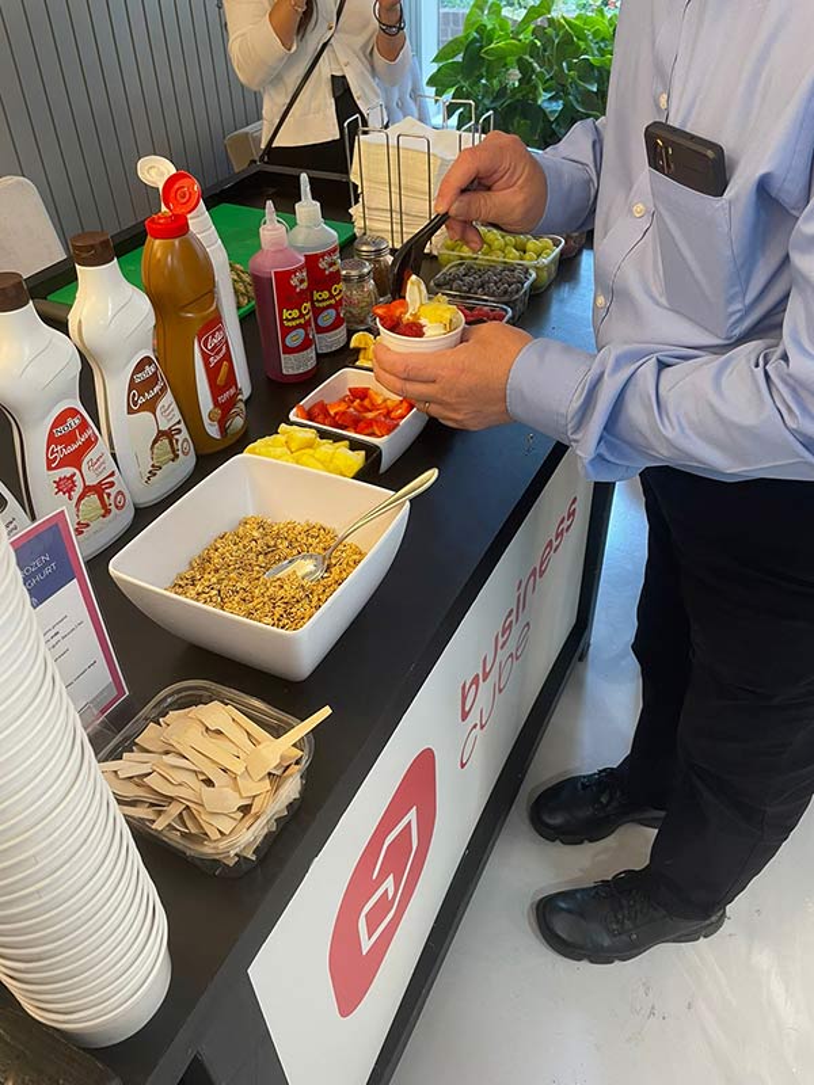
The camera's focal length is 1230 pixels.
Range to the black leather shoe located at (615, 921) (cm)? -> ~154.4 cm.
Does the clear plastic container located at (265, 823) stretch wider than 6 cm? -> Yep.
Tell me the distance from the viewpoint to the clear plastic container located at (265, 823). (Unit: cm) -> ~87.7 cm.
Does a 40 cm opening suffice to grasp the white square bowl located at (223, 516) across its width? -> Yep.
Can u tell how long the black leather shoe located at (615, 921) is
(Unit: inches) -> ~9.3 in.
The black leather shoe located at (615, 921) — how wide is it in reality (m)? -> ~0.110 m.
